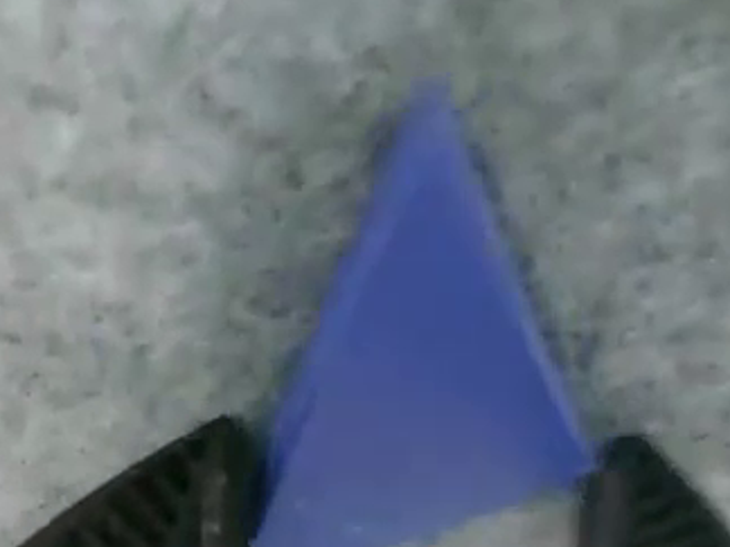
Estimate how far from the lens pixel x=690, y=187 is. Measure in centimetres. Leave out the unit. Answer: 10.7
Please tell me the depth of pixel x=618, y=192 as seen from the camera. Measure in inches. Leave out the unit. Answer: 4.2
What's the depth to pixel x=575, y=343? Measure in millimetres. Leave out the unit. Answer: 116
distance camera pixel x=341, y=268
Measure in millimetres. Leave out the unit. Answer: 110
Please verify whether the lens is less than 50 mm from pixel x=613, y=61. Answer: Nope
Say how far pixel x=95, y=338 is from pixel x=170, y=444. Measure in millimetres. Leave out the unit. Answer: 15
